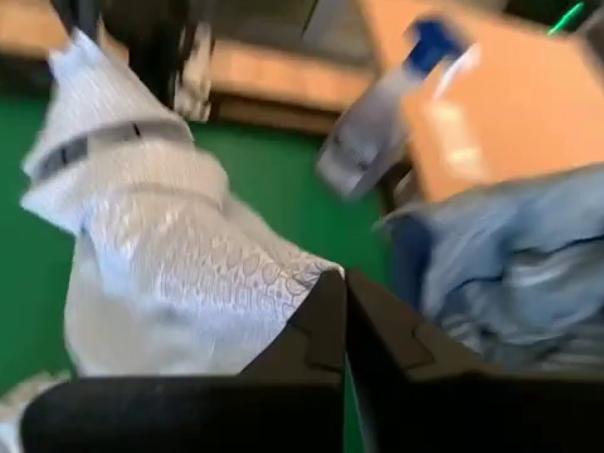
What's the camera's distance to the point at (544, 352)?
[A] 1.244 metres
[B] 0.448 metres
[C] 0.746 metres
B
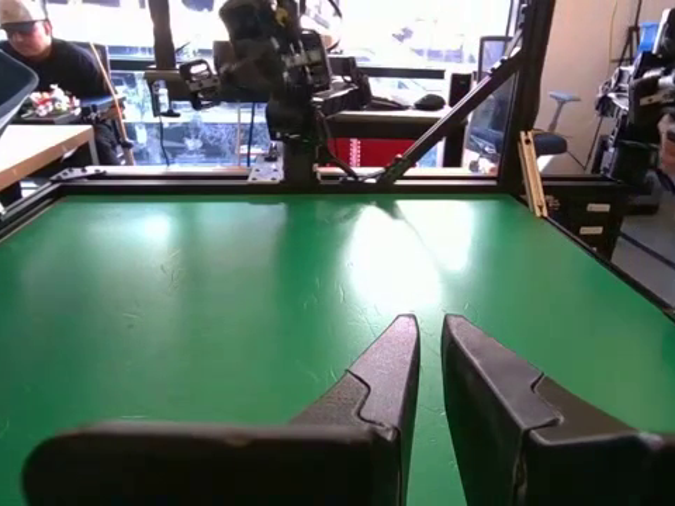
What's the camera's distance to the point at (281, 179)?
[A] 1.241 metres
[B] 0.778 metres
B
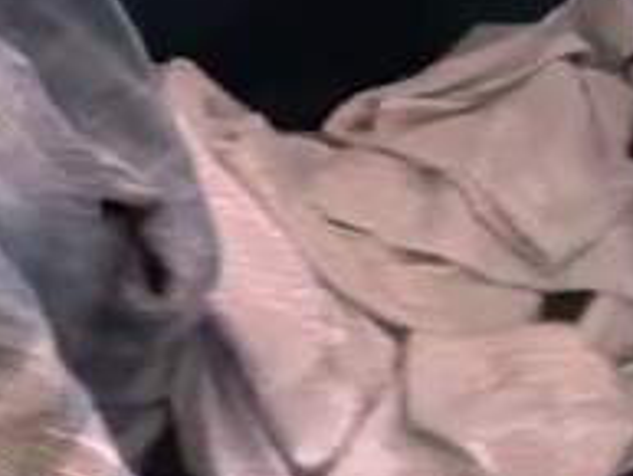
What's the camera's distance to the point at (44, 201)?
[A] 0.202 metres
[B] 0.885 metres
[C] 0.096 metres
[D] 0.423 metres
A
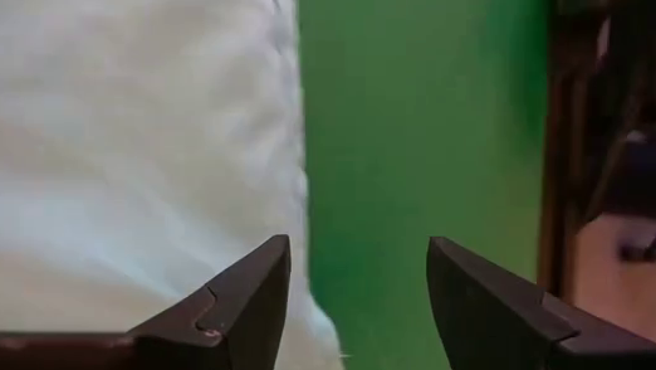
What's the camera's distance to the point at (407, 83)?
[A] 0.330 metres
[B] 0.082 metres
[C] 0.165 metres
C
